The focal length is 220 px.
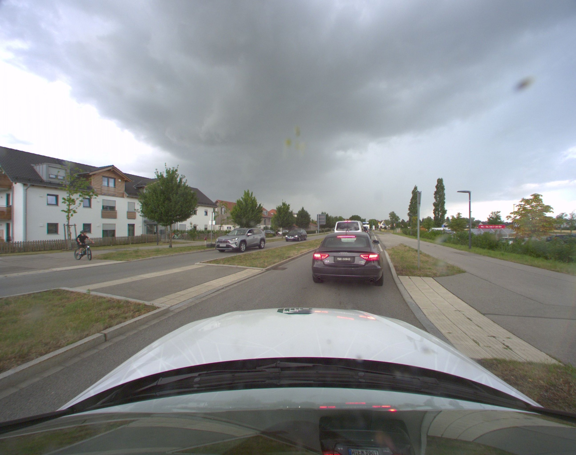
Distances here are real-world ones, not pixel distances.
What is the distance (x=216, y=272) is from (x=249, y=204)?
21.1m

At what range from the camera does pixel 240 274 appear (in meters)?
7.18

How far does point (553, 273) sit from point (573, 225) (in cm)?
4780

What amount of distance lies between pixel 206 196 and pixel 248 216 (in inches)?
853

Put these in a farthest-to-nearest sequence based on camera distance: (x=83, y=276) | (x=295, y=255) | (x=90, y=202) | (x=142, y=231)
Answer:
(x=142, y=231), (x=90, y=202), (x=295, y=255), (x=83, y=276)

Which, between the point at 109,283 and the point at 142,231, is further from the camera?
the point at 142,231

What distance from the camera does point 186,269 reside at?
27.0 feet

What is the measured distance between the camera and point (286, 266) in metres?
8.76

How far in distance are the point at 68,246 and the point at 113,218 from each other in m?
7.72

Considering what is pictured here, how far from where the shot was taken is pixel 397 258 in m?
9.70

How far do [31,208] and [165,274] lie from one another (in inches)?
978

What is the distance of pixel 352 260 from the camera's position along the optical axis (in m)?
4.97

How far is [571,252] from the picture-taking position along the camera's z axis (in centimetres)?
1115

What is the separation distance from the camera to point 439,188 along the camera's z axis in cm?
6766

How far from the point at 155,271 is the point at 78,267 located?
13.9 ft

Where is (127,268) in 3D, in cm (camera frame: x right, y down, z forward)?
(-670, 170, 878)

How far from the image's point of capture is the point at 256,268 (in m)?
8.11

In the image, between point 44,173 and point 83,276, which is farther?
point 44,173

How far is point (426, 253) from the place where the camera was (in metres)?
11.7

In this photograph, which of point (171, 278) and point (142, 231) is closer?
point (171, 278)

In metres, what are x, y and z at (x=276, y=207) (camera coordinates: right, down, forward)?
(-2.84, -3.55, 40.40)

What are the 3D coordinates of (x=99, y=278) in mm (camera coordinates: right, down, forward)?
(-6350, 1682, 7094)

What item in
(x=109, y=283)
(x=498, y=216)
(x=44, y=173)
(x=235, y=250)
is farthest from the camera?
(x=498, y=216)
